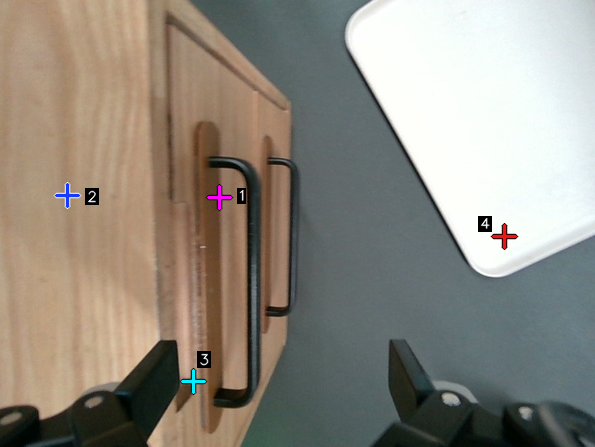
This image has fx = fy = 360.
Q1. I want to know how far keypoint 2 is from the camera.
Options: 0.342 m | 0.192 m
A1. 0.192 m

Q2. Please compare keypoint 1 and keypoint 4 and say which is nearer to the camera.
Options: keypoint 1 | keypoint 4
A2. keypoint 1

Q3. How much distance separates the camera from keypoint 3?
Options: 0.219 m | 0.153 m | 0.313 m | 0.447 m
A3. 0.219 m

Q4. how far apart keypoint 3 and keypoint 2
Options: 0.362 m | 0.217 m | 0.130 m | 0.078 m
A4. 0.130 m

